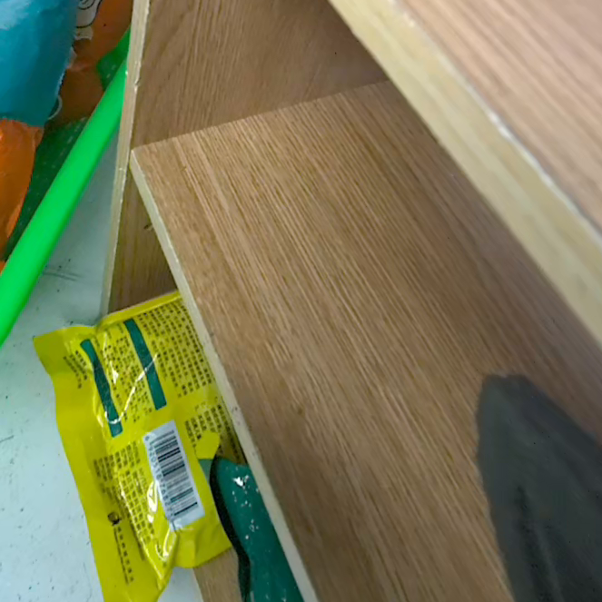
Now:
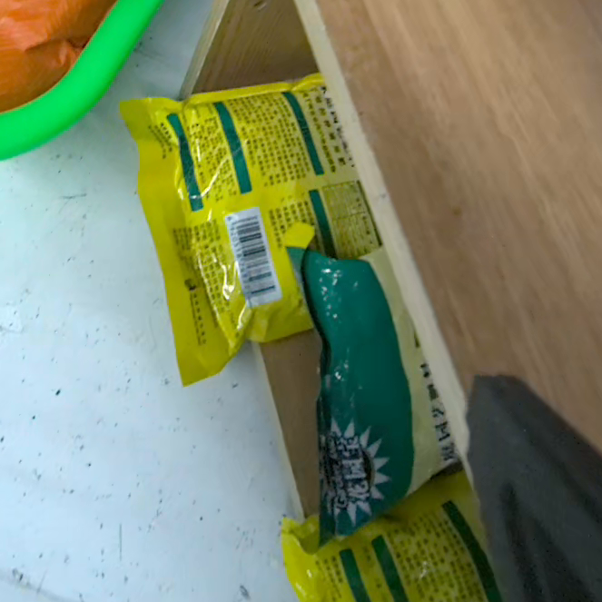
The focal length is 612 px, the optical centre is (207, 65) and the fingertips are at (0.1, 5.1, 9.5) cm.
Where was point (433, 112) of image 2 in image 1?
[275, 320]
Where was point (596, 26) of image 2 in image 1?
[410, 210]
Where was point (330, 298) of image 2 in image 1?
[243, 508]
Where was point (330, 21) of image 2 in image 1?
[183, 253]
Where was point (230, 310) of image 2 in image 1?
[155, 539]
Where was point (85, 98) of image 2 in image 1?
[12, 310]
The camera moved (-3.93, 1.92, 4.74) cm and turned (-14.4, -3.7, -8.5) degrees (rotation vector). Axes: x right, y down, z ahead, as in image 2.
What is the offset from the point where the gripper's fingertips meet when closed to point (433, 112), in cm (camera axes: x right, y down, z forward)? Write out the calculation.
Match in image 1: (275, 320)
Lens distortion: small
Corrected for the turn = (275, 320) rotated by (14.4, 3.7, 8.5) degrees = (284, 164)
Parallax in x = 284 - 433 = -149 px
Pixels from centre = 284 - 207 = 77 px
Depth = (focal length · move right - pixels from centre · move ahead) / parallax = (612 · (-3.93) - 77 · 4.74) / (-149) = (-2405.16 - 364.98) / (-149) = -2770.14 / (-149) = 18.6 cm
Right of the camera = (x - centre x) · depth / focal length = (433 - 207) · 18.6 / 612 = 6.9 cm
Down from the camera = (y - centre y) · depth / focal length = (112 - 65) · 18.6 / 612 = 1.4 cm
Offset = (right, down, depth) - fingertips = (6.9, 1.4, 18.6) - (0.1, 5.1, 9.5) = (6.8, -3.7, 9.1) cm
Would the fingertips close on that exact spot? no
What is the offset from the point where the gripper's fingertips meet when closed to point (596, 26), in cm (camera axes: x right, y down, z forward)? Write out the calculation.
Match in image 1: (410, 210)
Lens distortion: small
Corrected for the turn = (410, 210) rotated by (14.4, 3.7, 8.5) degrees = (435, 86)
Parallax in x = 435 - 596 = -161 px
Pixels from centre = 435 - 207 = 228 px
Depth = (focal length · move right - pixels from centre · move ahead) / parallax = (612 · (-3.93) - 228 · 4.74) / (-161) = (-2405.16 - 1080.72) / (-161) = -3485.88 / (-161) = 21.7 cm
Right of the camera = (x - centre x) · depth / focal length = (596 - 207) · 21.7 / 612 = 13.8 cm
Down from the camera = (y - centre y) · depth / focal length = (26 - 65) · 21.7 / 612 = -1.4 cm
Offset = (right, down, depth) - fingertips = (13.8, -1.4, 21.7) - (0.1, 5.1, 9.5) = (13.7, -6.5, 12.2) cm
Would the fingertips close on that exact spot? no
